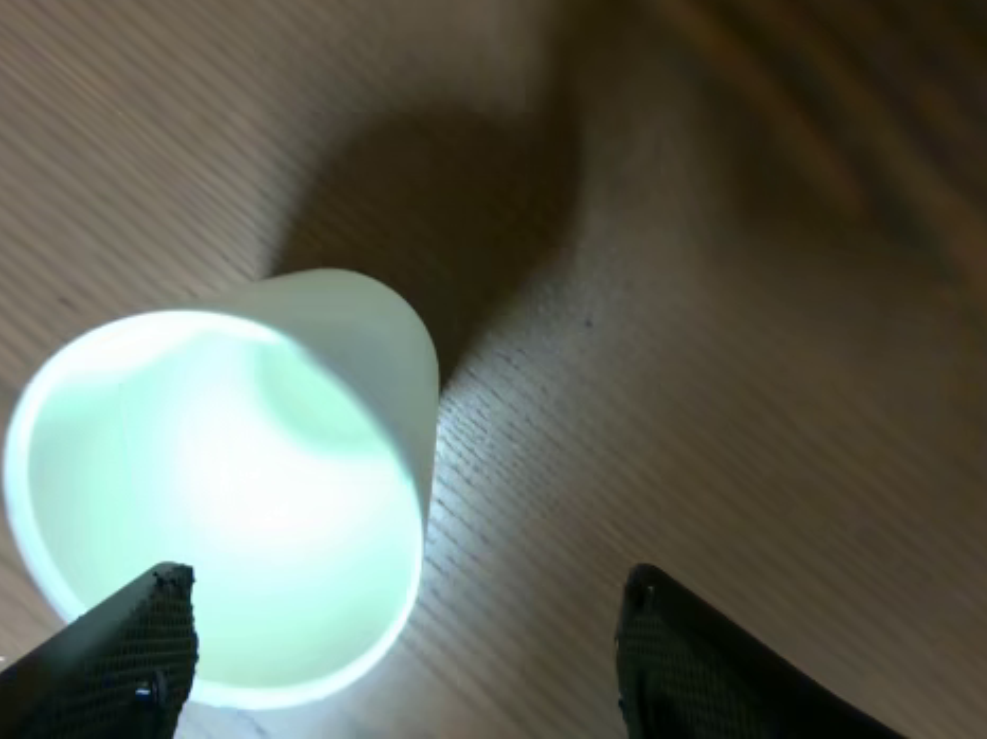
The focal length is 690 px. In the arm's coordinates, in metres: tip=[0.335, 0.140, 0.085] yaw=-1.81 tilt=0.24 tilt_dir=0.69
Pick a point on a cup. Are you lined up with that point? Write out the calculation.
Cup: at (223, 428)
Going straight down, the gripper lands at: (459, 376)
Error right in the image ≈ -0.059 m
Error up in the image ≈ -0.011 m
Image right, in the arm's axes = (cos(yaw), sin(yaw)) = (cos(-1.81), sin(-1.81)) = (-0.237, -0.972)
Image up, in the arm's axes = (-sin(yaw), cos(yaw)) = (0.972, -0.237)
Move = error right * image right + error up * image up = -0.059 * (-0.237, -0.972) + (-0.011) * (0.972, -0.237) = (0.003, 0.060) m
New position = tip + move = (0.335, 0.140) + (0.003, 0.060) = (0.338, 0.200) m
Length of the move = sqrt(0.003^2 + 0.060^2) = 0.060 m
Lined up (within 0.02 m)? 0.060 >= 0.02, so no
